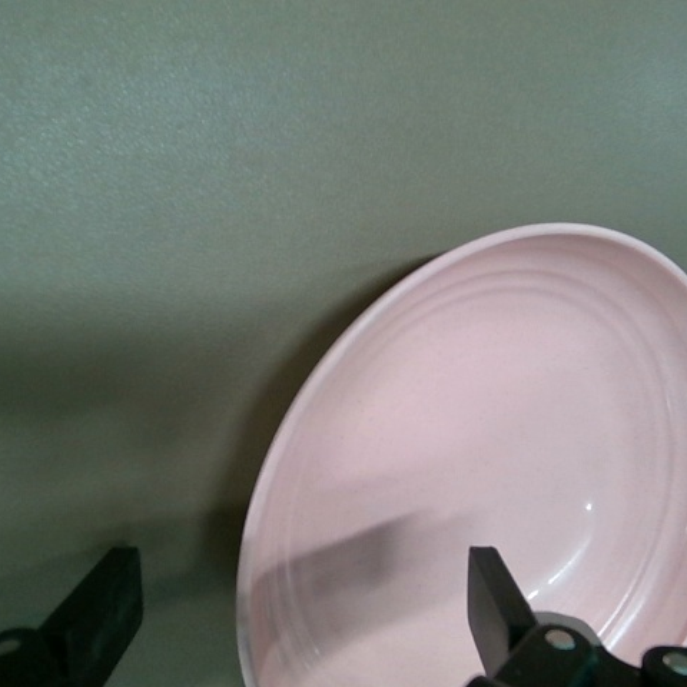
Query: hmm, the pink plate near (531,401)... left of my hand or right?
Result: Right.
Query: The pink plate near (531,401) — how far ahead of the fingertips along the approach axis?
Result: Approx. 3.4 cm.
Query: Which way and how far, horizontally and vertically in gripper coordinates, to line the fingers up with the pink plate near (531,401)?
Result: Right by 7.7 cm / up by 4.1 cm.
